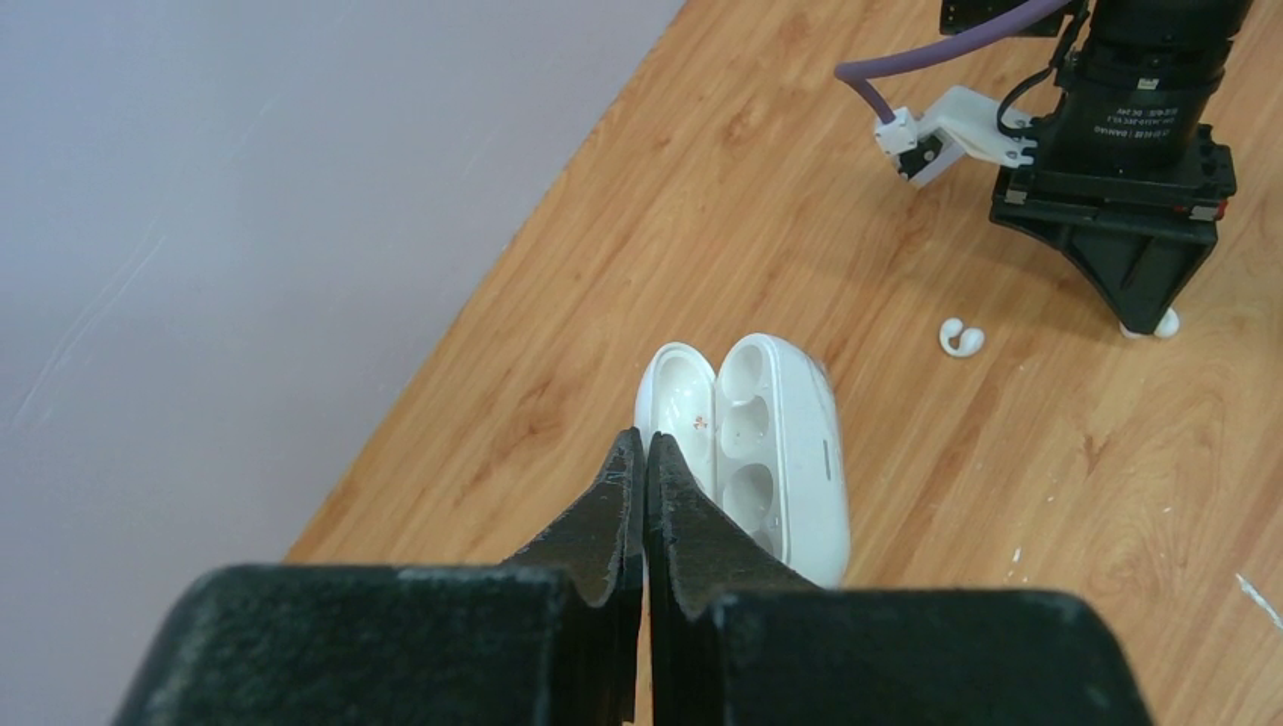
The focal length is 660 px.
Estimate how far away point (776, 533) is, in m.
0.136
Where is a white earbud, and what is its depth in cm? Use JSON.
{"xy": [955, 328], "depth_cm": 42.5}
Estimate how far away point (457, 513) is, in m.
0.533
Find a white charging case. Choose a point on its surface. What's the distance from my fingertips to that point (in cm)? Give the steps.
Where the fingertips would meet: pixel (647, 446), depth ≈ 14.9 cm
White charging case: pixel (751, 416), depth ≈ 15.2 cm
Forward = object depth - fingertip depth = 15.2 - 14.9 = 0.3 cm
Right of the fingertips ≈ 2.4 cm
Down from the fingertips ≈ -0.6 cm
Distance = √(forward² + right² + down²) = √(0.3² + 2.4² + (-0.6)²) = 2.5 cm
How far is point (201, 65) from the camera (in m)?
0.403
